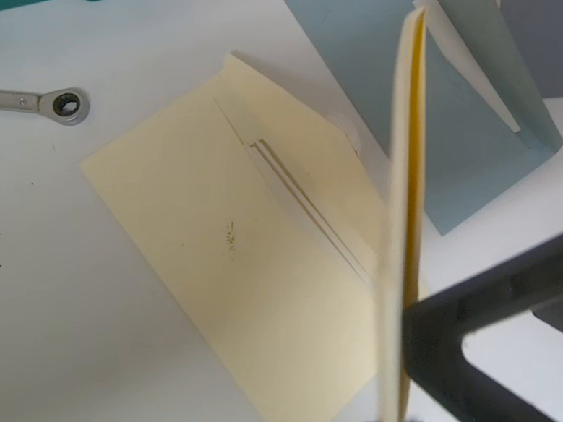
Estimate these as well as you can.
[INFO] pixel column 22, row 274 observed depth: 33.2 centimeters.
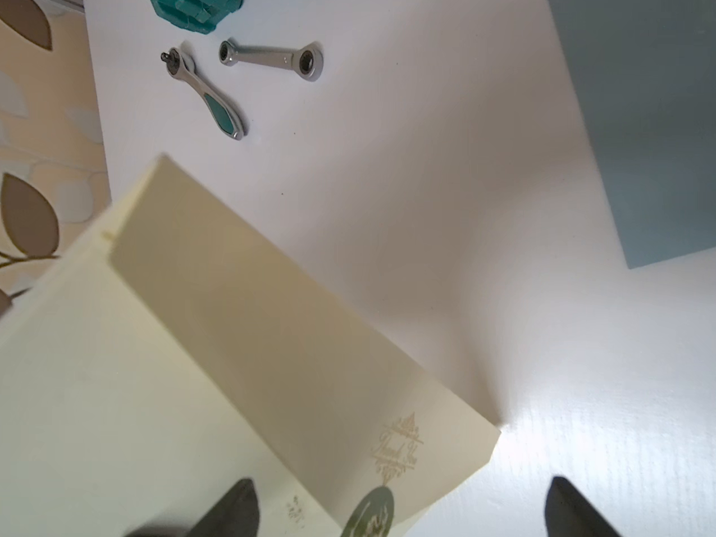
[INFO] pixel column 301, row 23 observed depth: 31.8 centimeters.
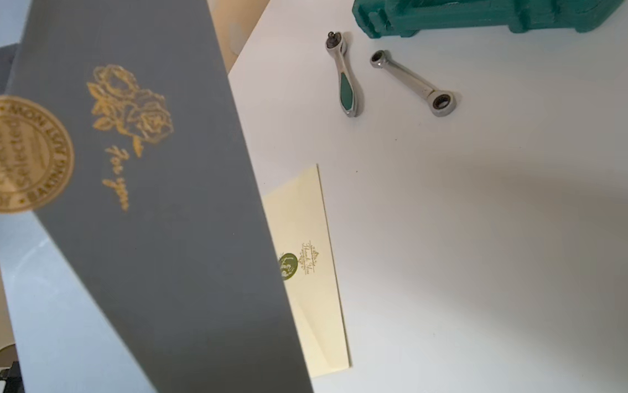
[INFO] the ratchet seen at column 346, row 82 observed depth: 47.0 centimeters.
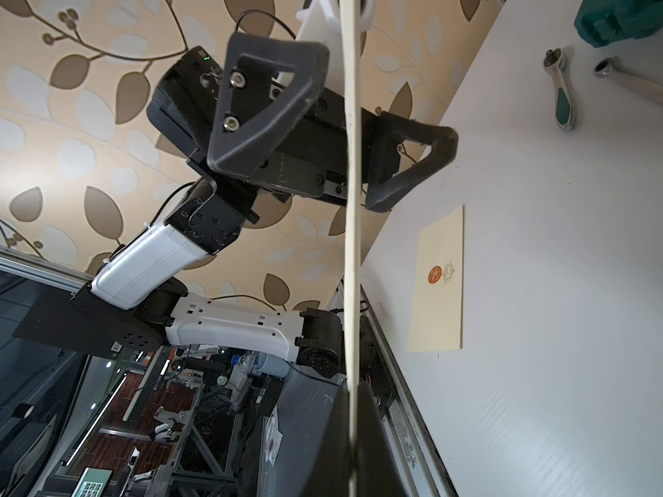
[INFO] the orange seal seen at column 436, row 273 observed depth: 44.9 centimeters.
